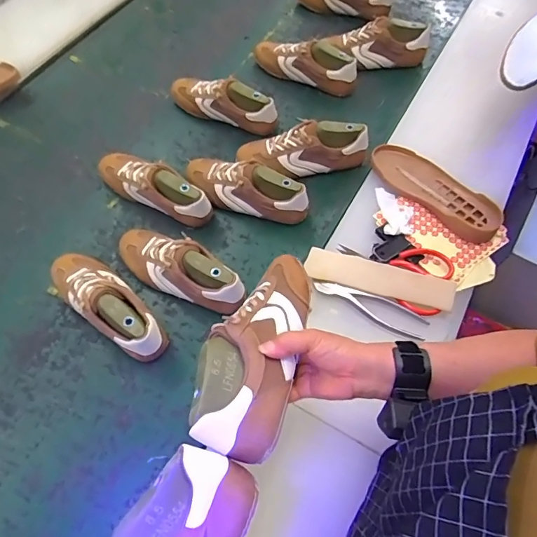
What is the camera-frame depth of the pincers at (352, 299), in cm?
65.1
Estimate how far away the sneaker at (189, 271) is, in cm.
71.7
